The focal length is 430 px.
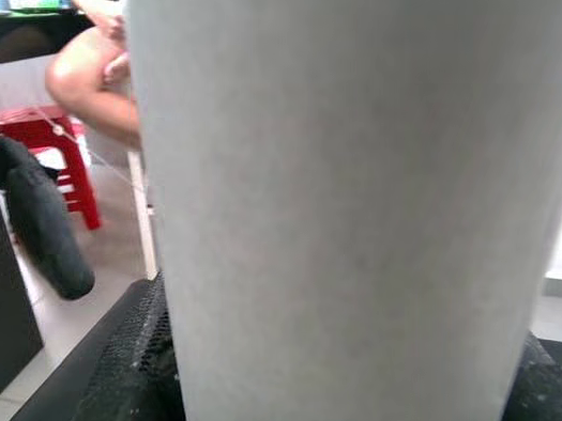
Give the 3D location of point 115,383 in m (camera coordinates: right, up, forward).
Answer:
(-0.023, -0.024, 0.060)

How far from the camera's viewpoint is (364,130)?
0.043 metres

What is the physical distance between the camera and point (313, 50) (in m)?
0.041

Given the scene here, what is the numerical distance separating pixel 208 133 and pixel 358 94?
0.055ft

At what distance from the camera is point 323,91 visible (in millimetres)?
42

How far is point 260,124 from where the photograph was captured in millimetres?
45

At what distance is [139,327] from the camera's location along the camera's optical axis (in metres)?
0.069

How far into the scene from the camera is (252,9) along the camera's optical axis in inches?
1.61

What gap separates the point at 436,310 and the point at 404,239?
1.1cm

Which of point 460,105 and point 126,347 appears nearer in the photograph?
point 460,105

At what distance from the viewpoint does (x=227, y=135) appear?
0.153 ft

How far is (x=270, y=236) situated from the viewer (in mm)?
50

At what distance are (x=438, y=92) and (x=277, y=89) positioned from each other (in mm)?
16

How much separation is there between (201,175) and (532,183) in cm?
3.7

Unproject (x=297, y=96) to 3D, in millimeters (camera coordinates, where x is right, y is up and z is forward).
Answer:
(2, 11, 43)

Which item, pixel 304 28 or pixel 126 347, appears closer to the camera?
pixel 304 28

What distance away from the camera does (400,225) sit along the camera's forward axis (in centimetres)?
4.7

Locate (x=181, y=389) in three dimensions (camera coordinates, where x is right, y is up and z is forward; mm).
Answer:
(-14, -26, 63)
